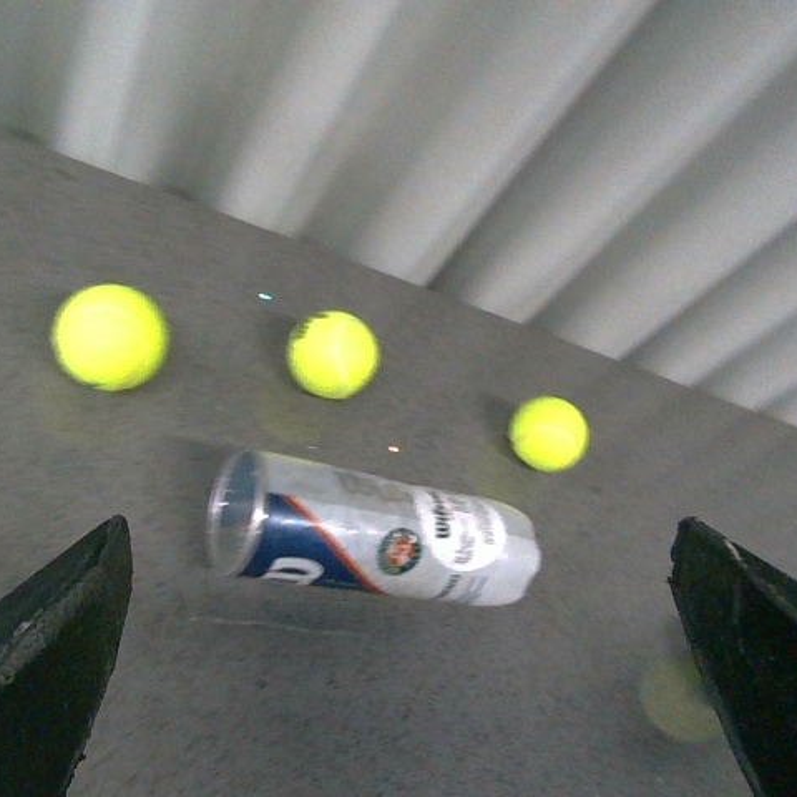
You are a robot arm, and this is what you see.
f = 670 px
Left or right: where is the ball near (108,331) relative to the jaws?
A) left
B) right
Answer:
A)
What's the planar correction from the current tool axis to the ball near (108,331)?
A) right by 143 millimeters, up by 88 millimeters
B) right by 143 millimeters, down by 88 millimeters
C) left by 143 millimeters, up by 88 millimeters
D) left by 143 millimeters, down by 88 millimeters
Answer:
D)
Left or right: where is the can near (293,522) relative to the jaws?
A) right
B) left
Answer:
B)
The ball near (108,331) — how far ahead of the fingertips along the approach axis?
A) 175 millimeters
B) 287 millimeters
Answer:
B)
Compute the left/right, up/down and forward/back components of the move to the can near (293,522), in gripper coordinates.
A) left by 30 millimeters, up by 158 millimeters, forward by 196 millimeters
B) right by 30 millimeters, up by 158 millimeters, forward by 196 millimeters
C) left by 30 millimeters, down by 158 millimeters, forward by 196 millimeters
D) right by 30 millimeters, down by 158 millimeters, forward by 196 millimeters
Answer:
C)
